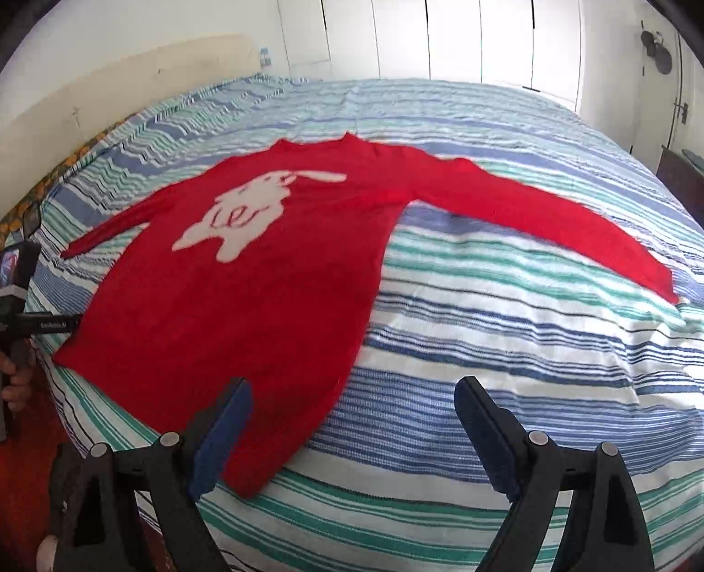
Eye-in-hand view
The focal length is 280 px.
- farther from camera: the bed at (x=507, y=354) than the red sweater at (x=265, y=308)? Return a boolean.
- False
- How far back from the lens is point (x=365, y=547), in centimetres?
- I'd estimate 8 cm.
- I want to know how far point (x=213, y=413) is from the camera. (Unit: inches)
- It's roughly 3 in from the lens.
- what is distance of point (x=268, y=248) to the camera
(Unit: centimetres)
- About 25 cm.
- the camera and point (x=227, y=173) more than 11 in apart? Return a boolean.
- True
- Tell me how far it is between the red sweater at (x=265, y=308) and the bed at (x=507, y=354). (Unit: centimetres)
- The distance is about 16 cm.
